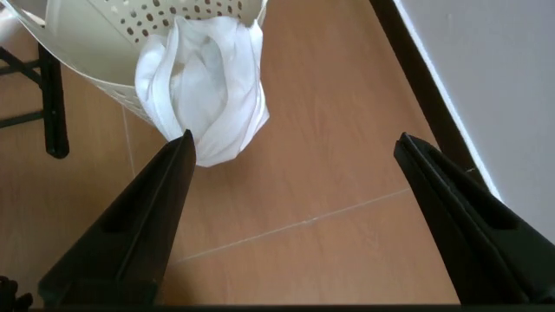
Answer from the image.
**Is it point (x=75, y=81) or point (x=337, y=253) that's closer to the camera?**
point (x=337, y=253)

**So how far away from us is point (x=245, y=266) in this picture, in centimetres? Just the number.**
64.2

**Looking at this photo, what's the depth of point (x=466, y=135), in centimetres? Just the number.**
69.1

